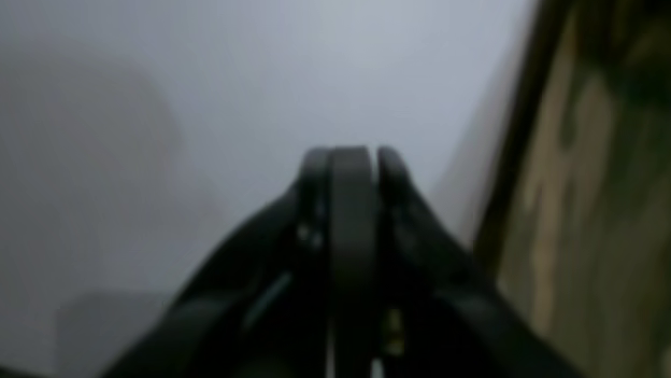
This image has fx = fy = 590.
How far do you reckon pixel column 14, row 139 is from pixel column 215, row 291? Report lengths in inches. 5.8 in
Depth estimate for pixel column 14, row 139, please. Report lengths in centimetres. 19.5 cm
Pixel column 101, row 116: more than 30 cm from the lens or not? nope
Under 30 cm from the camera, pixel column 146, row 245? yep
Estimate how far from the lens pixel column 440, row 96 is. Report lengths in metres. 0.162 m
